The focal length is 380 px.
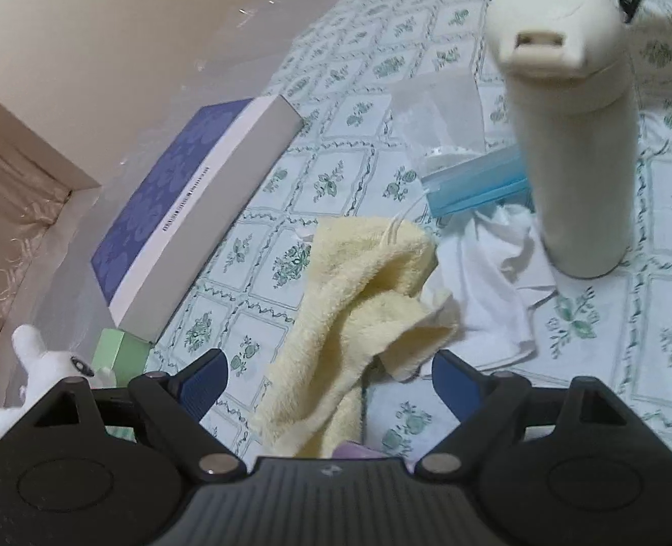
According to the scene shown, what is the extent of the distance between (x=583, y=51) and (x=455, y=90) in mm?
292

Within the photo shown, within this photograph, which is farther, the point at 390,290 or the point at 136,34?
the point at 136,34

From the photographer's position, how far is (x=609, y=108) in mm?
107

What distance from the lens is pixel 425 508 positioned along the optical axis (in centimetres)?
5.0

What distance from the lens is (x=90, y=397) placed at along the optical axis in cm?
7.7

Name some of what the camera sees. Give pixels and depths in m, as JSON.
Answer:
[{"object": "yellow towel", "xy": [367, 307], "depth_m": 0.231}, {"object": "white cloth", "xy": [499, 287], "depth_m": 0.219}]

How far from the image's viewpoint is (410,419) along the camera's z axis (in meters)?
0.230

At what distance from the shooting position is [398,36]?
0.460m

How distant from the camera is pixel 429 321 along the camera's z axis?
0.704ft

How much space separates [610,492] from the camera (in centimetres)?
4.3

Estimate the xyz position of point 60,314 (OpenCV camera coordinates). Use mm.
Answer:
(-629, 100, 700)

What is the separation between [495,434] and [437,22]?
0.535 m

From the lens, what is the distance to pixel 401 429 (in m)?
0.229

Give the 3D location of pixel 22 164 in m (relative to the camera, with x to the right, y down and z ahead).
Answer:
(-1.409, -0.477, 1.220)

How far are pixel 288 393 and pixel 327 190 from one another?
8.85 inches

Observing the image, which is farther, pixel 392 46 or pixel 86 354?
pixel 86 354

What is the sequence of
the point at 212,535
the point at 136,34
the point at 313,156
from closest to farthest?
the point at 212,535, the point at 313,156, the point at 136,34

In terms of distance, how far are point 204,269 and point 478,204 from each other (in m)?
0.328
